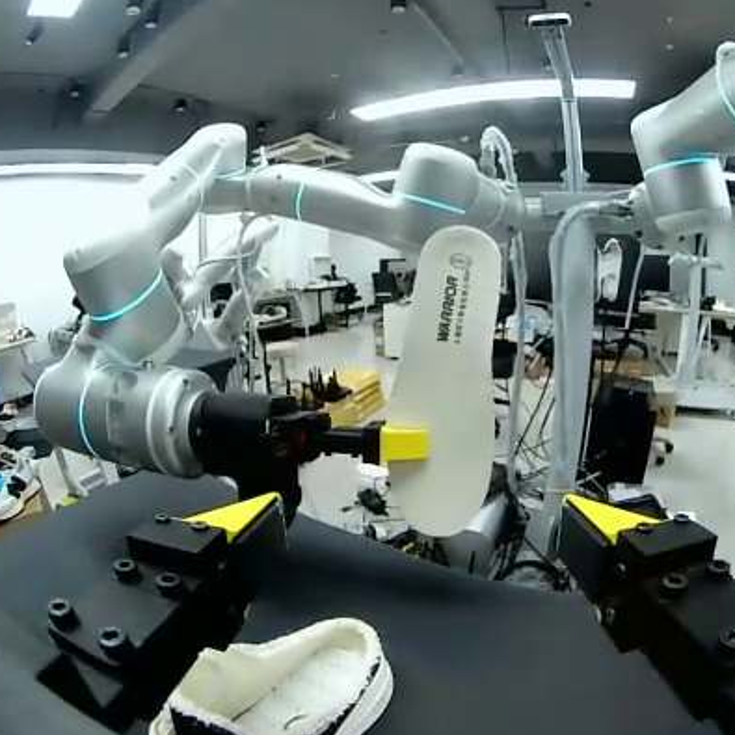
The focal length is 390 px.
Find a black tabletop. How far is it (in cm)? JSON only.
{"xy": [497, 659], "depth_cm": 24.9}
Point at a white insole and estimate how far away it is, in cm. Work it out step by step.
Location: (449, 345)
Edge pixels: (395, 379), (492, 383)
Size in pixels = sqrt((492 - 395)^2 + (383 - 379)^2) = 97 px
True size: about 7.4 cm
Depth = focal length * true size / size in pixels = 390 * 7.4 / 97 = 29.8 cm
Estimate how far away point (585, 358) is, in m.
0.96
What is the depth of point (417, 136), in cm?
495.6
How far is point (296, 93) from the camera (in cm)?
388.6
